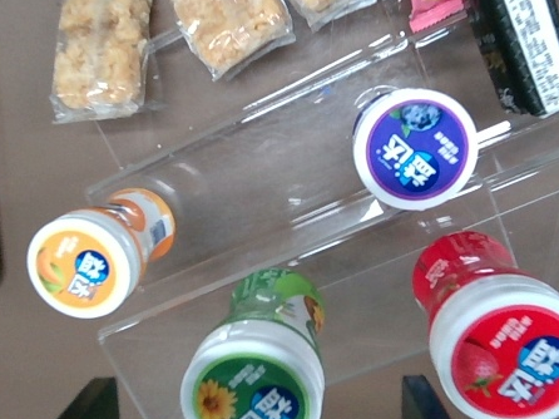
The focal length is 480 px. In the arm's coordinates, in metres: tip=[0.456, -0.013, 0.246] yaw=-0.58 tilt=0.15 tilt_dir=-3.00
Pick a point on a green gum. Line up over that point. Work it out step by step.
Green gum: at (255, 381)
Spot straight below the gripper: (279, 335)
Gap right in the picture ≈ -0.009 m
Gap up in the picture ≈ -0.015 m
Picture right, in the arm's axes = (cos(yaw), sin(yaw)) = (cos(-0.58), sin(-0.58)) = (0.836, -0.548)
Picture up, in the arm's axes = (-sin(yaw), cos(yaw)) = (0.548, 0.836)
Move = gap right × picture right + gap up × picture up = -0.009 × (0.836, -0.548) + (-0.015) × (0.548, 0.836) = (-0.016, -0.008) m
New position = tip + move = (0.456, -0.013) + (-0.016, -0.008) = (0.440, -0.021) m
Distance to move = √((-0.016)² + (-0.008)²) = 0.018 m
Lined up already (within 0.02 m)? 0.018 < 0.02, so yes
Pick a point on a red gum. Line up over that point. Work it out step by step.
Red gum: at (503, 334)
Spot straight below the gripper: (279, 335)
Gap right in the picture ≈ 0.081 m
Gap up in the picture ≈ 0.006 m
Picture right, in the arm's axes = (cos(yaw), sin(yaw)) = (cos(-0.58), sin(-0.58)) = (0.836, -0.548)
Picture up, in the arm's axes = (-sin(yaw), cos(yaw)) = (0.548, 0.836)
Move = gap right × picture right + gap up × picture up = 0.081 × (0.836, -0.548) + 0.006 × (0.548, 0.836) = (0.071, -0.039) m
New position = tip + move = (0.456, -0.013) + (0.071, -0.039) = (0.527, -0.052) m
Distance to move = √(0.071² + (-0.039)²) = 0.081 m
Lined up already (within 0.02 m)? 0.081 ≥ 0.02, so no
